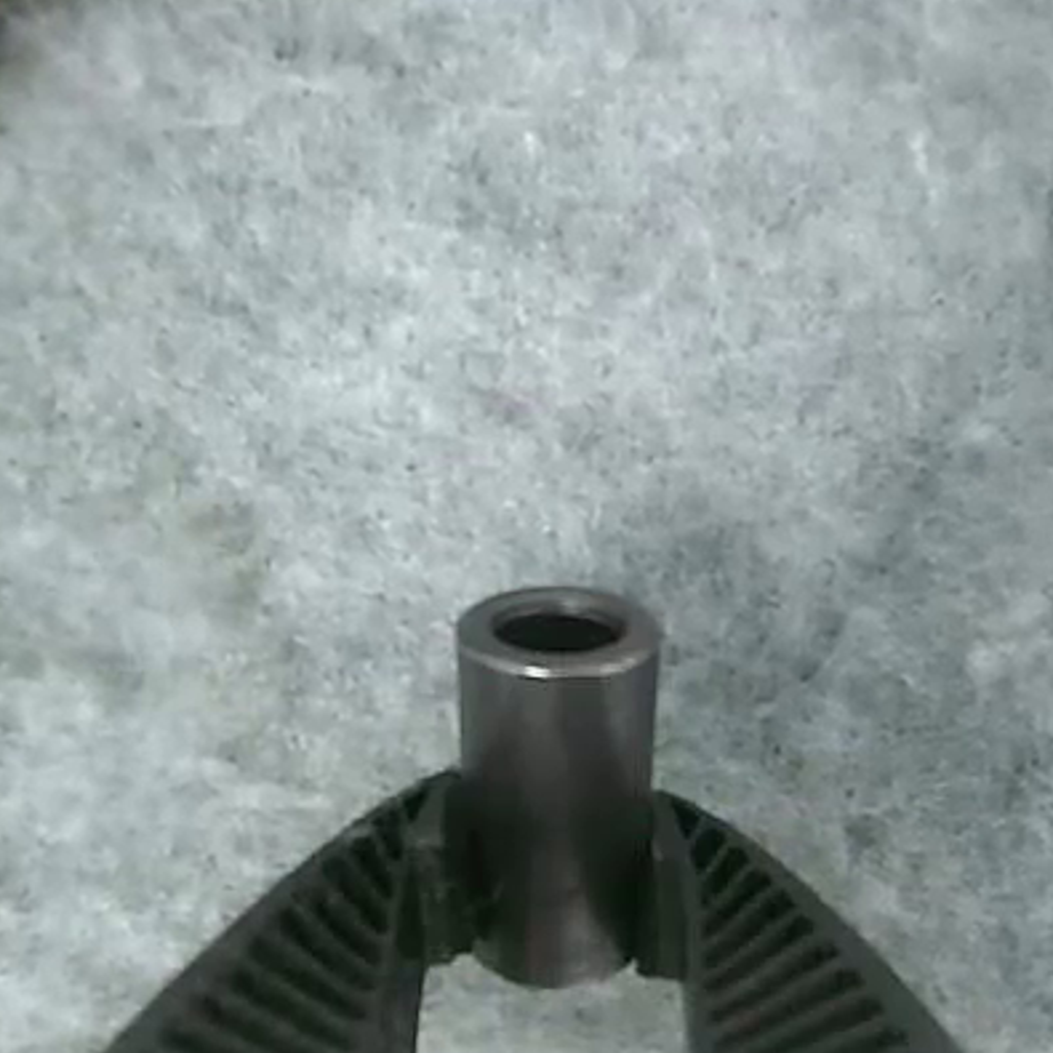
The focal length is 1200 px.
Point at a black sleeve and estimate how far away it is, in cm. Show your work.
Pixel: (553, 761)
Endpoints: (558, 587), (558, 987)
Apparent size = 987 - 587 = 400 px
Physical size ≈ 4.1 cm
Depth = focal length × physical size / apparent size = 1200 × 4.1 / 400 = 12.3 cm
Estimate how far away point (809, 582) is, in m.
0.148
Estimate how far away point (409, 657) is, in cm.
14.3
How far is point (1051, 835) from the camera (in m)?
0.149
